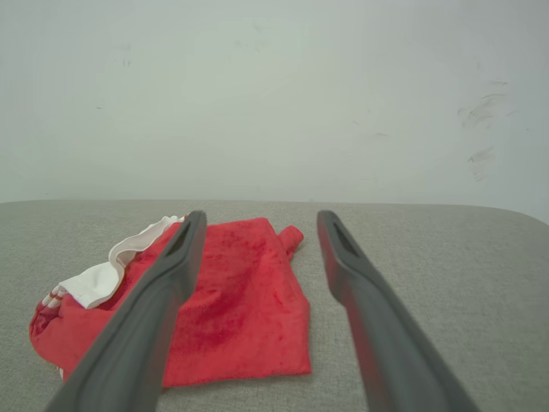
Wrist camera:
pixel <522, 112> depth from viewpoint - 55.4 cm.
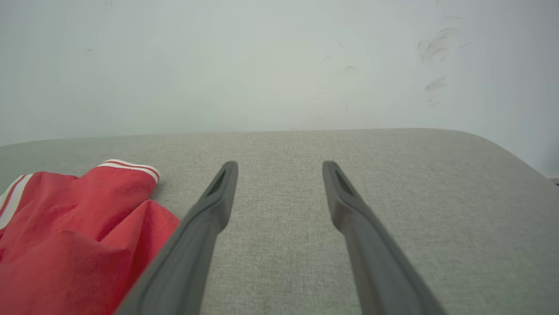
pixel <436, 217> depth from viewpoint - 20.4 cm.
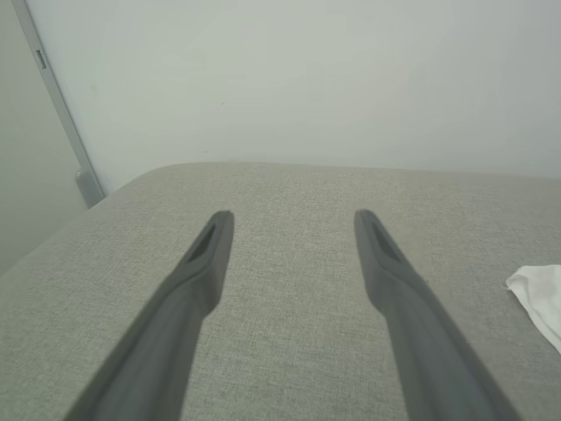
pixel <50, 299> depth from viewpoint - 27.5 cm.
